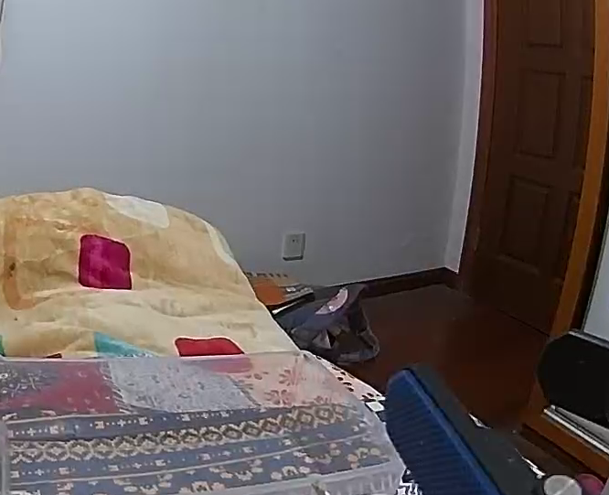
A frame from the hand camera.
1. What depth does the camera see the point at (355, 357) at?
179.2cm
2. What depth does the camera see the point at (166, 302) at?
81.1cm
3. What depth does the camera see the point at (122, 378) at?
39.8cm
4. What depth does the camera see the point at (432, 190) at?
243.4cm
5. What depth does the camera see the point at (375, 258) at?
235.5cm
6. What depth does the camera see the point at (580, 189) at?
194.2cm
